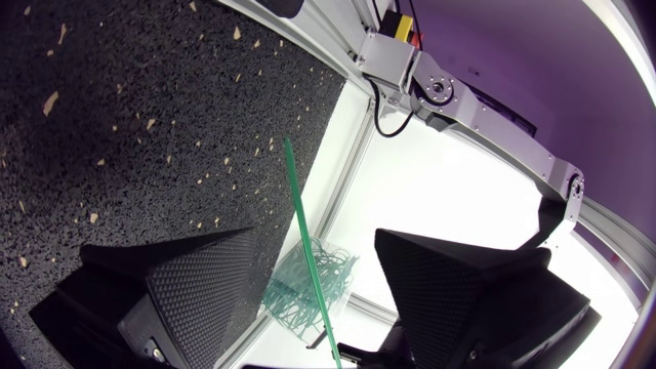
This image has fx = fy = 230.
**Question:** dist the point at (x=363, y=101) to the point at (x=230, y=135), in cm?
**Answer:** Roughly 46.4 centimeters.

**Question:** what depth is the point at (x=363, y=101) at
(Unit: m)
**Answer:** About 0.559 meters.

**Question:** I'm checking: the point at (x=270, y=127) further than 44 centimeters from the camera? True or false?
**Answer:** False

